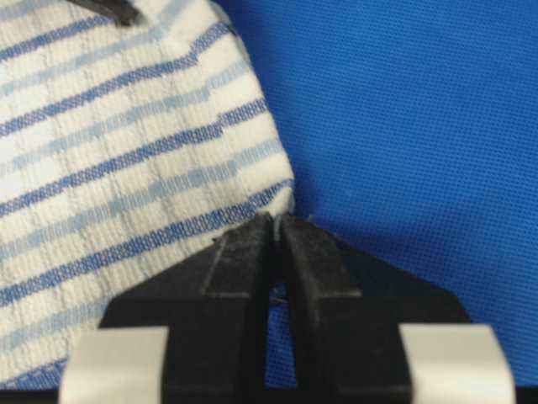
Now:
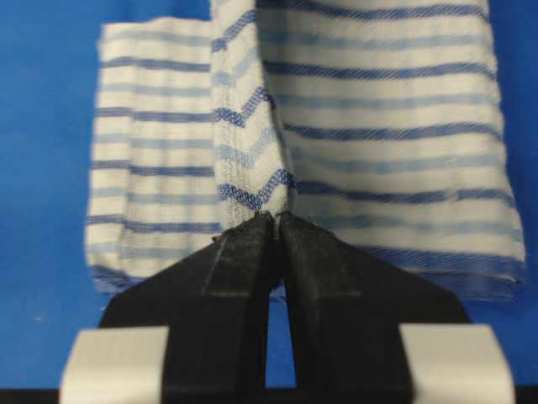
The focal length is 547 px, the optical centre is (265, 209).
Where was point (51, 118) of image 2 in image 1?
out of view
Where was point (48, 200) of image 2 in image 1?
out of view
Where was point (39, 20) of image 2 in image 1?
out of view
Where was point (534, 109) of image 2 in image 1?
out of view
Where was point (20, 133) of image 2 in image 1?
out of view
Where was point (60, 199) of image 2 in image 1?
out of view
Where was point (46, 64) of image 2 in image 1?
out of view
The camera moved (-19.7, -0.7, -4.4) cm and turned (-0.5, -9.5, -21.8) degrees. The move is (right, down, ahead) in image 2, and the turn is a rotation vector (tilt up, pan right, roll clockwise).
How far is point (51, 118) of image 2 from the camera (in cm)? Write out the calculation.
In image 1: out of view, so can't triangulate
Depth by eye ≈ 26.3 cm
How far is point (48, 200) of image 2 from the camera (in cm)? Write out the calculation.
In image 1: out of view, so can't triangulate
Depth by eye ≈ 25.3 cm
